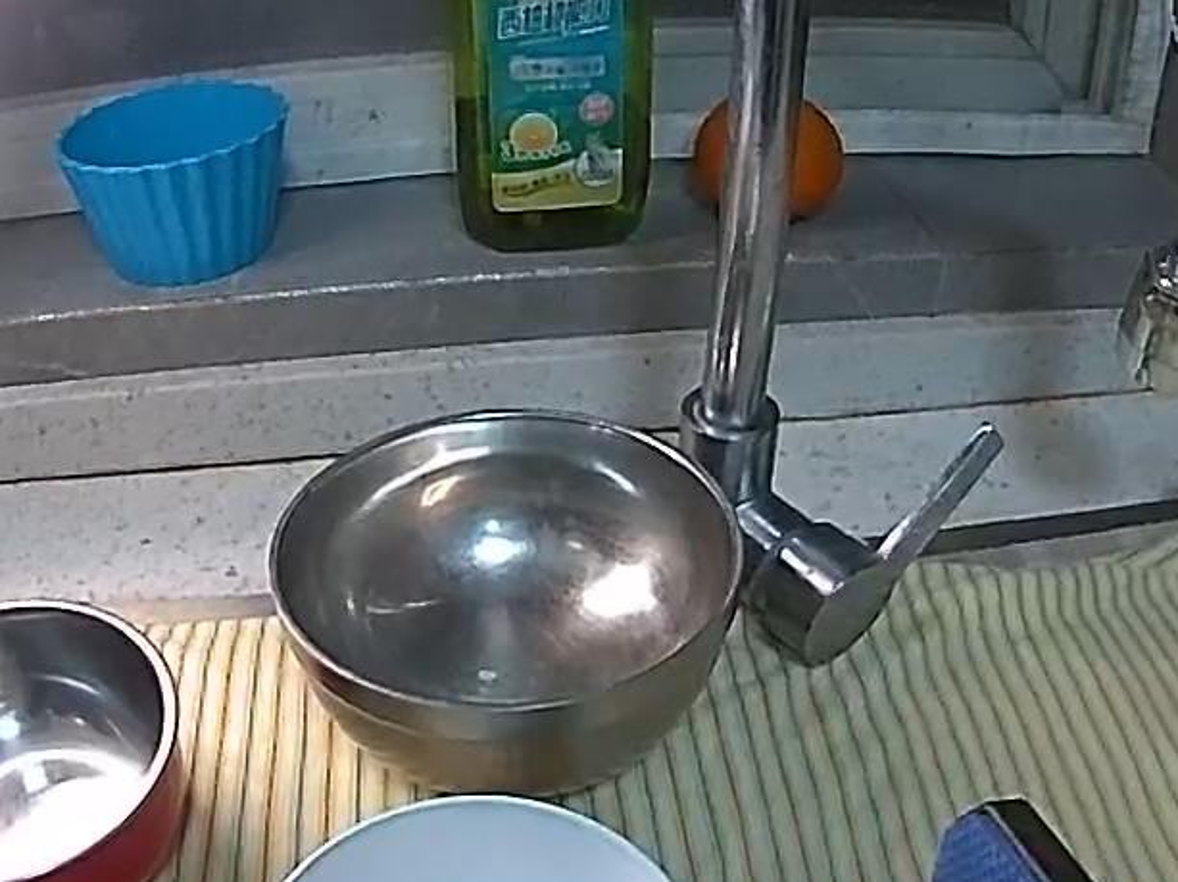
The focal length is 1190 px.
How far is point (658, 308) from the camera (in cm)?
54.9
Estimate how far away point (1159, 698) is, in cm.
36.6
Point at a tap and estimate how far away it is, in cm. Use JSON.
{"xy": [819, 587], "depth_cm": 38.4}
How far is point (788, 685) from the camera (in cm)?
39.6
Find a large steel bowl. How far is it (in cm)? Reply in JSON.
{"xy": [510, 594], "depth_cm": 40.0}
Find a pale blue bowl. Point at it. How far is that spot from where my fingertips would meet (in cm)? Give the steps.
Where the fingertips would meet: pixel (446, 791), depth ≈ 12.9 cm
Pale blue bowl: pixel (168, 170), depth ≈ 49.7 cm
Forward = object depth - fingertip depth = 49.7 - 12.9 = 36.8 cm
Right of the fingertips ≈ -11.8 cm
Down from the fingertips ≈ -16.5 cm
Total distance = √(forward² + right² + down²) = √(36.8² + (-11.8)² + (-16.5)²) = 42.0 cm
